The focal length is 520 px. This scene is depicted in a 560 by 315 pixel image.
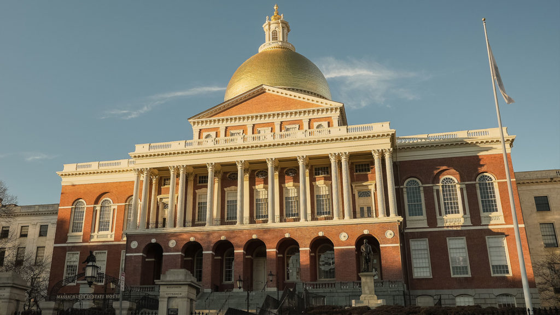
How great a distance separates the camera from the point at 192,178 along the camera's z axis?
49188 millimetres

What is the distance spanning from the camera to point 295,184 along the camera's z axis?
47.1 m

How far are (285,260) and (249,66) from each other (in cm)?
2189

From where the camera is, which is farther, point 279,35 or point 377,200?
point 279,35

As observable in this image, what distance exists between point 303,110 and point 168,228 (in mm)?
16641

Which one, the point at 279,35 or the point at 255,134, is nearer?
the point at 255,134

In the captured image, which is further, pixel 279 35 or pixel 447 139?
pixel 279 35

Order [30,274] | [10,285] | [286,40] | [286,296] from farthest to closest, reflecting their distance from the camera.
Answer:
1. [286,40]
2. [30,274]
3. [286,296]
4. [10,285]

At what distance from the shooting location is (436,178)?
46.2 meters

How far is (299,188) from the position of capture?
4619 centimetres

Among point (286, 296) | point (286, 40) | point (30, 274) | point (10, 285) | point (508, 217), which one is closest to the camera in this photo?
point (10, 285)

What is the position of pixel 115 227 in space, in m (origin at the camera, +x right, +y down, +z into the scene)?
(-16.22, 6.86, 51.25)

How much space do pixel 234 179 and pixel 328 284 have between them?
1415 centimetres

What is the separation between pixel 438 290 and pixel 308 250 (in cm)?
1124

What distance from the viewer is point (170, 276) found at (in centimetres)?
1898

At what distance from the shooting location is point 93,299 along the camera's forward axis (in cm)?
3334

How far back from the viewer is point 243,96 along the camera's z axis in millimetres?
51469

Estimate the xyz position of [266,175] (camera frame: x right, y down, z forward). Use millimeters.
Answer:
(-1237, 1691, 48094)

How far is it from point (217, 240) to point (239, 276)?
6.80 metres

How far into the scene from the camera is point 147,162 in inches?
1882

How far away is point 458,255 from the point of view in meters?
43.7

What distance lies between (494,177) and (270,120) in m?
20.8

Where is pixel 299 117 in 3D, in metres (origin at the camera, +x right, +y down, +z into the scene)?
(1.86, -3.81, 50.00)
